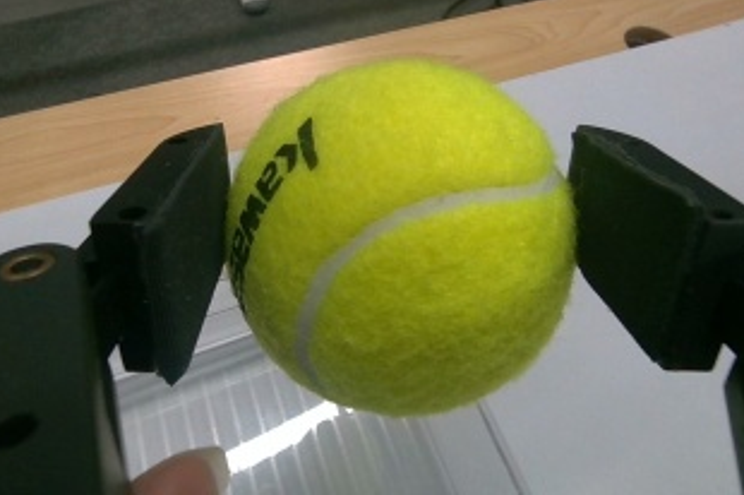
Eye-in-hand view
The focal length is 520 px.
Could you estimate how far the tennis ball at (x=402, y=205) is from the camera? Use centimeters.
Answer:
Somewhere near 6.6 cm.
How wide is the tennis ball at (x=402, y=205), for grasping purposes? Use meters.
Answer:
Best guess: 0.054 m.
